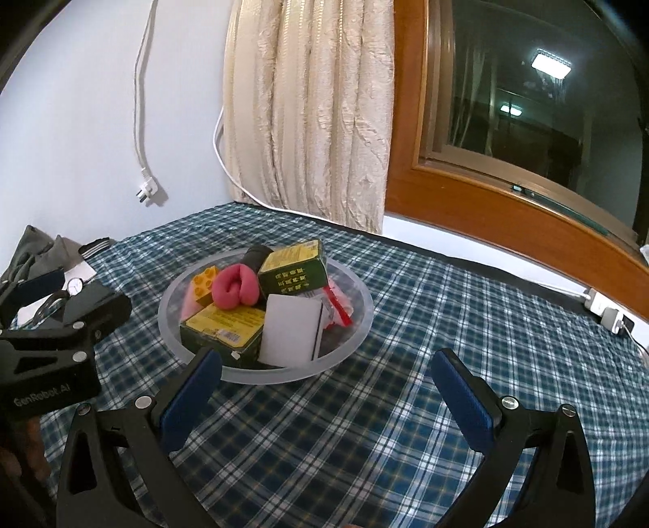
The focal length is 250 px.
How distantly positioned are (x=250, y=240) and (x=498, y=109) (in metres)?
0.65

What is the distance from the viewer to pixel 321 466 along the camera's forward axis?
5.28 inches

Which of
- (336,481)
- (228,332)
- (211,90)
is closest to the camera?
(336,481)

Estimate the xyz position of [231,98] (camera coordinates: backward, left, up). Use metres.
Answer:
(-0.465, 0.228, 0.431)

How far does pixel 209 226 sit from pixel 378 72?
1.515 ft

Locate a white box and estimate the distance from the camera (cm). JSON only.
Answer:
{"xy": [290, 335], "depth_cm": 19.6}

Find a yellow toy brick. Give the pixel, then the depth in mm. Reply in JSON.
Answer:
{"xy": [205, 282], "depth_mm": 233}

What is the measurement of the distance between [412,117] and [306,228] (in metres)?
0.32

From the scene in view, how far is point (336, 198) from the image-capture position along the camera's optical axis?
53.4 cm

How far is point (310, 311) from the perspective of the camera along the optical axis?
0.20m

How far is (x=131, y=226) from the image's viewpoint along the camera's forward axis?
435 mm

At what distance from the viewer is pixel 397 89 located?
0.38 m

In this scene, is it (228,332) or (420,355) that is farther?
(420,355)

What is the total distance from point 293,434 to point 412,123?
0.51m

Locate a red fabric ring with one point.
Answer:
[235, 291]

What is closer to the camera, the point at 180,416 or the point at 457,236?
the point at 180,416

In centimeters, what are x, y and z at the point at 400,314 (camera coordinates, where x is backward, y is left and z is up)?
(-29.4, -9.2, -4.8)

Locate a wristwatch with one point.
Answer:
[75, 286]

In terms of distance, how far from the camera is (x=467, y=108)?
42.8 centimetres

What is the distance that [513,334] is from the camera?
0.26 meters

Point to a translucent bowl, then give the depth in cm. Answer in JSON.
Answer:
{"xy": [367, 303], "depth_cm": 25.5}

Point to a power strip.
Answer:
[597, 303]

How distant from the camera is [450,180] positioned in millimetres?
409
